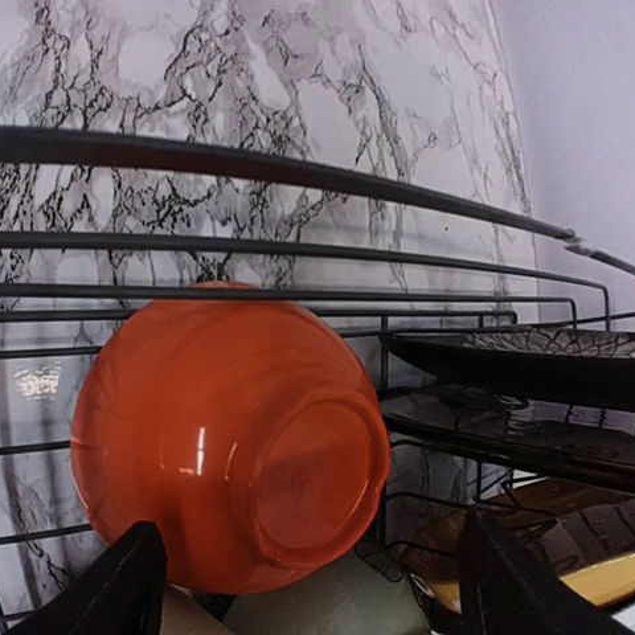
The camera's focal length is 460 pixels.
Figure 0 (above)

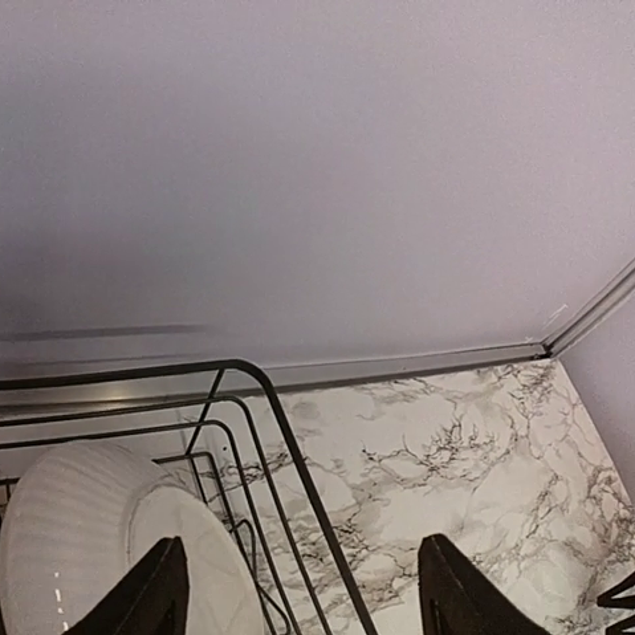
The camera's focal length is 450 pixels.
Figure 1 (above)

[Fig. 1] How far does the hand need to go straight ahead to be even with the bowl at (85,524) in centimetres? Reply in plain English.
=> The approach depth from the fingertips to the bowl at (85,524) is about 5.4 centimeters.
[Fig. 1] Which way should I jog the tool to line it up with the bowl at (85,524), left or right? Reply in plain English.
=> Aligning the TCP with the bowl at (85,524) requires a shift to the left.
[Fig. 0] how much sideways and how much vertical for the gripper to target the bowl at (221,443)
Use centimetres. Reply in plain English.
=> The sideways and vertical offset from the gripper's axis to the bowl at (221,443) is 2.2 centimeters left and 1.0 centimeters up.
